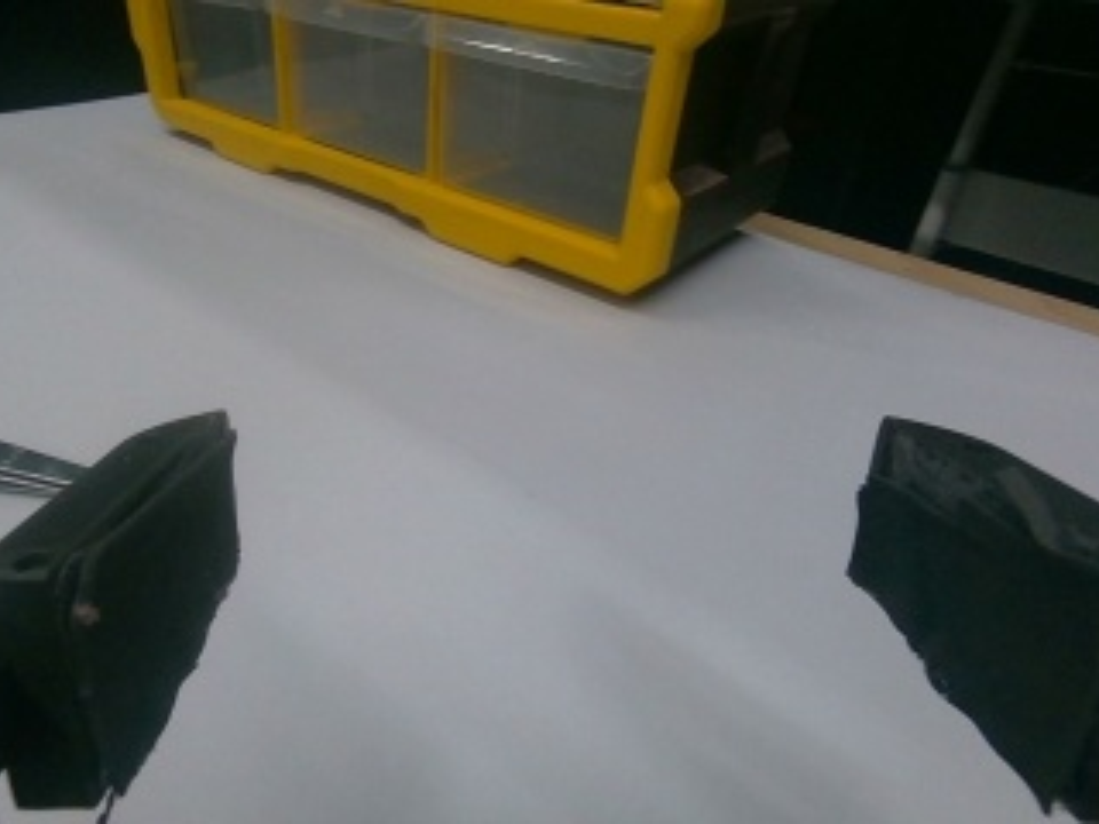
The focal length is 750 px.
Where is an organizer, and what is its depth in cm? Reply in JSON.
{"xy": [554, 125], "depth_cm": 33.2}
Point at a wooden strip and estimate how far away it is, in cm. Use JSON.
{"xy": [1045, 307], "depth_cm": 37.8}
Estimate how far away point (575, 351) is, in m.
0.306
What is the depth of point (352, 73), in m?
0.401
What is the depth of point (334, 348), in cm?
29.8
